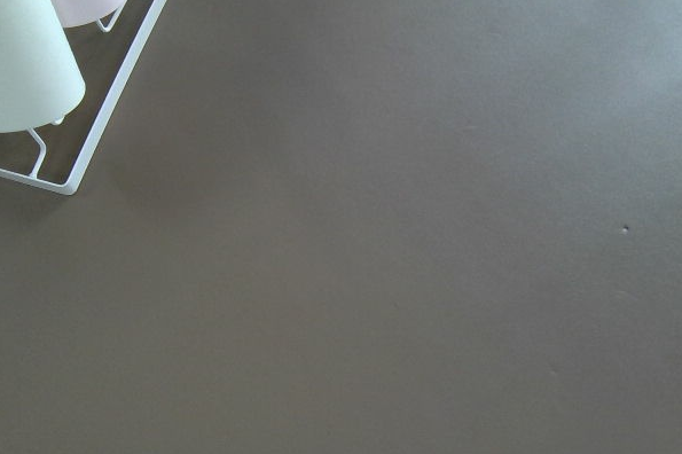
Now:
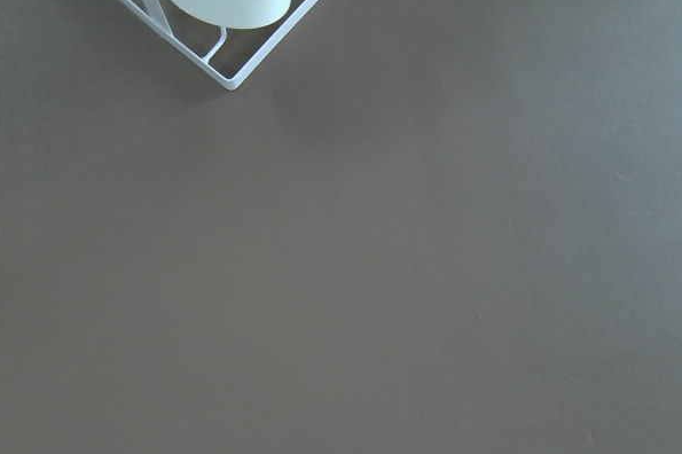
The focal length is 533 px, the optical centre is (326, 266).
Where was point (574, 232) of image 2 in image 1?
[488, 217]
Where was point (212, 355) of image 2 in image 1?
[156, 441]
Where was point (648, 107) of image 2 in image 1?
[520, 86]
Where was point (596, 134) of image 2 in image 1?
[481, 122]
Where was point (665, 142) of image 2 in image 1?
[546, 114]
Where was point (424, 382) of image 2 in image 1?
[384, 406]
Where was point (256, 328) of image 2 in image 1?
[196, 399]
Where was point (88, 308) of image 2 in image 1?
[11, 428]
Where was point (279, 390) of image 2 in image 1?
out of view
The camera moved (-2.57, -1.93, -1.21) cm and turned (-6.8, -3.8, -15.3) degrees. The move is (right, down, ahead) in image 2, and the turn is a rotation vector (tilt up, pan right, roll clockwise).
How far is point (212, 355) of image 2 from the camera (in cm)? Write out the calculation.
Same point in image 1: (156, 441)
Lens distortion: small
With the camera's turn undone = (156, 441) rotated by (6.8, 3.8, 15.3) degrees = (168, 328)
Disparity in x = 168 - 212 = -44 px
Pixels from centre = 168 - 326 = -158 px
Depth = (focal length · move right - pixels from centre · move ahead) / disparity = (533 · (-2.57) - (-158) · (-1.21)) / (-44) = (-1369.81 - 191.18) / (-44) = -1560.99 / (-44) = 35.5 cm
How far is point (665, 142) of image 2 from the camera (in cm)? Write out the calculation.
Same point in image 1: (546, 114)
Lens distortion: small
With the camera's turn undone = (546, 114) rotated by (6.8, 3.8, 15.3) degrees = (641, 111)
Disparity in y = 111 - 142 = -31 px
Pixels from centre = 111 - 266 = -155 px
Depth = (focal length · move down - pixels from centre · move ahead) / disparity = (533 · (-1.93) - (-155) · (-1.21)) / (-31) = (-1028.69 - 187.55) / (-31) = -1216.24 / (-31) = 39.2 cm
